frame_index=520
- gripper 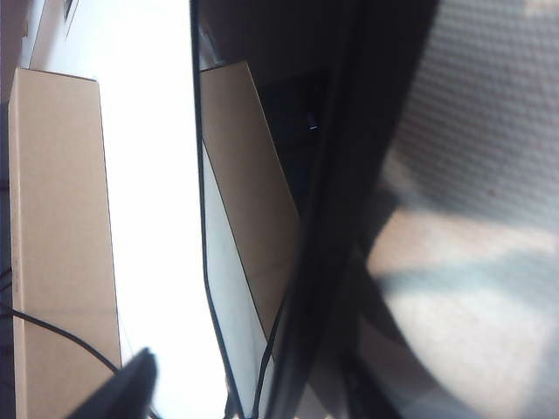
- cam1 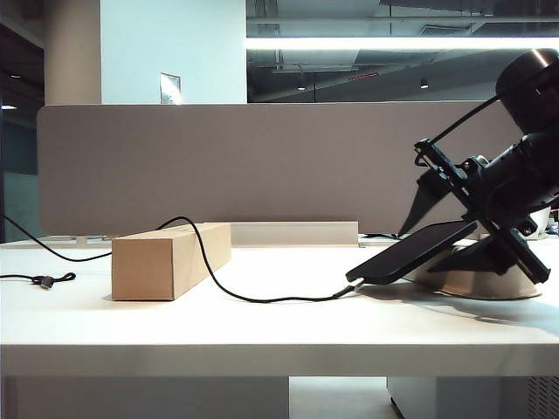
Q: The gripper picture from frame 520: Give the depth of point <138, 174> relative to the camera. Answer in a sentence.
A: Seen from the camera, point <138, 174> lies at a depth of 29.7 cm.
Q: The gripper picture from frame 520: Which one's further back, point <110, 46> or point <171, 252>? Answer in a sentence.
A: Of the two, point <110, 46> and point <171, 252>, the farther is point <110, 46>.
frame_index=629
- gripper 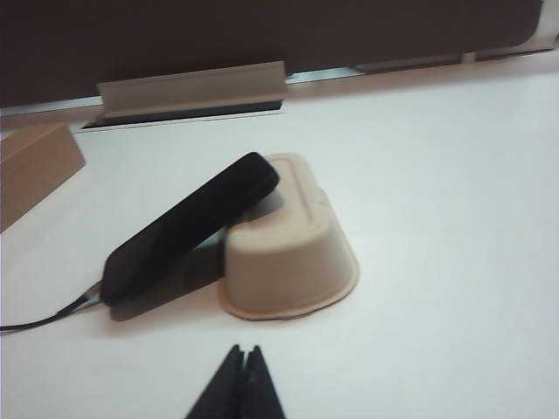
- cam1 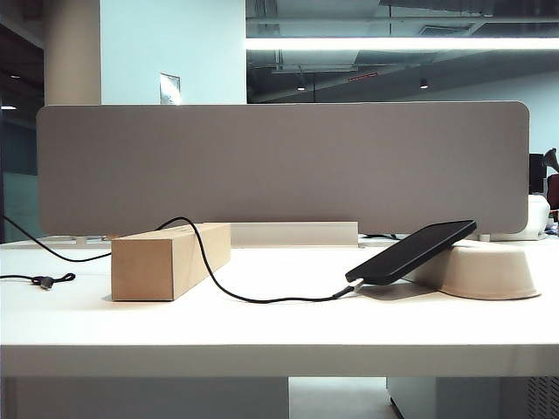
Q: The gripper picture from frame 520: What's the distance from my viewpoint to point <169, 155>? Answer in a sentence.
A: The depth at point <169, 155> is 25.7 cm.
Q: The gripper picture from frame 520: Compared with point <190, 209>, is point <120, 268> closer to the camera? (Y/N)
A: N
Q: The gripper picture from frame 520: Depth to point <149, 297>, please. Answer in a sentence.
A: Point <149, 297> has a depth from the camera of 27.9 cm.
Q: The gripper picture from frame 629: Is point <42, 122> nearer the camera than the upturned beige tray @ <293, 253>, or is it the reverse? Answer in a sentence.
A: When point <42, 122> and the upturned beige tray @ <293, 253> are compared by distance to the camera, the closer is the upturned beige tray @ <293, 253>.
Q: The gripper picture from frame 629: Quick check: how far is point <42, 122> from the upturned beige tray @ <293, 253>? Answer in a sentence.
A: The distance separating point <42, 122> and the upturned beige tray @ <293, 253> is roughly 76.7 cm.
